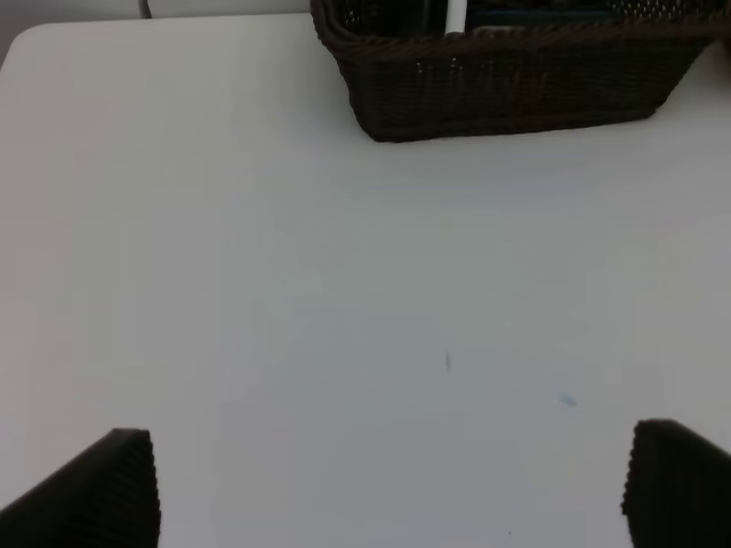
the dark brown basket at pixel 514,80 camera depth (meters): 0.481
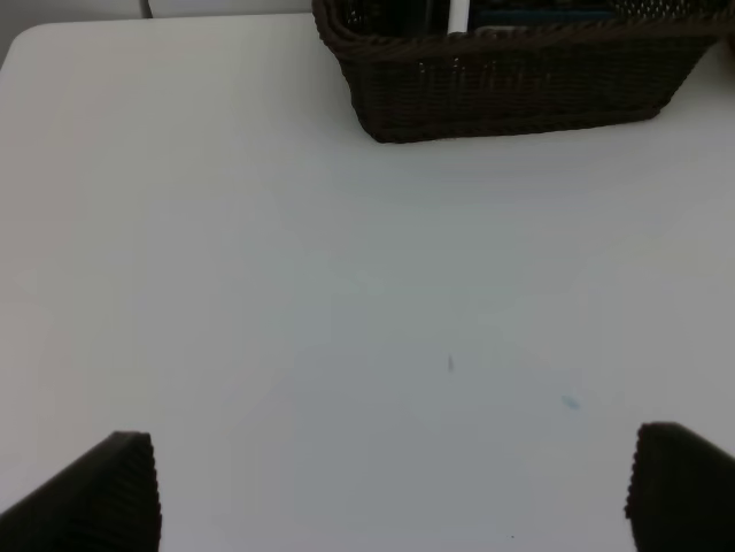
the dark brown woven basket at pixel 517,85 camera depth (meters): 0.485
